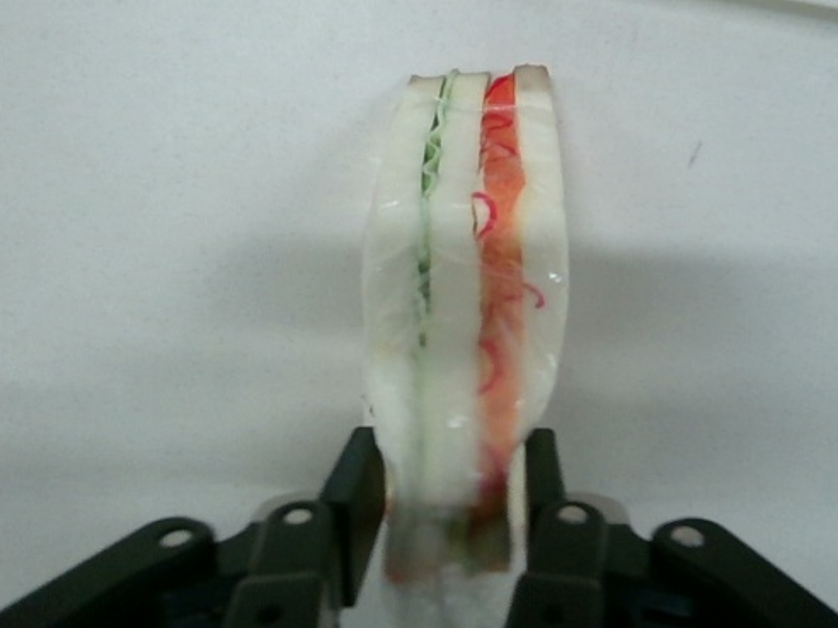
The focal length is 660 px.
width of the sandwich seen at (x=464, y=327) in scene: 4.7 cm.
